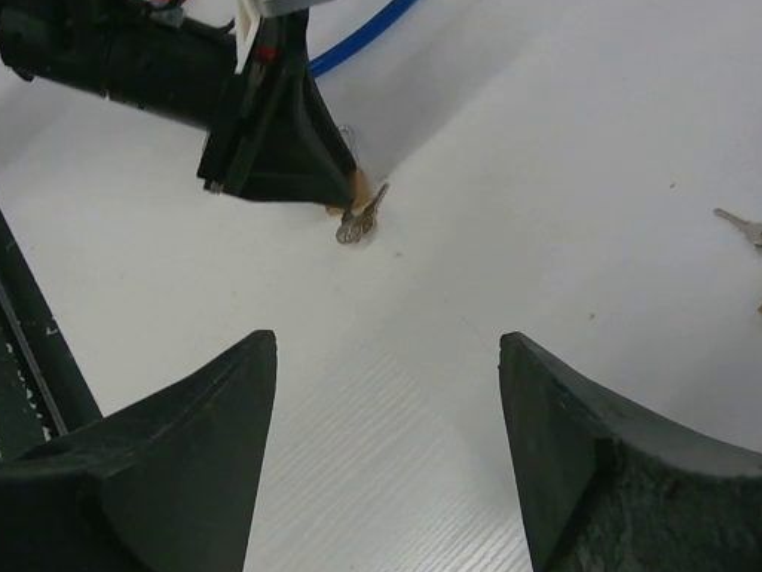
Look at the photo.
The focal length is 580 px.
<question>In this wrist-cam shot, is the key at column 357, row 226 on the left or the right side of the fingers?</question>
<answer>left</answer>
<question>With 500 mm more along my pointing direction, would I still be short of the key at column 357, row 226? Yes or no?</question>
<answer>No.</answer>
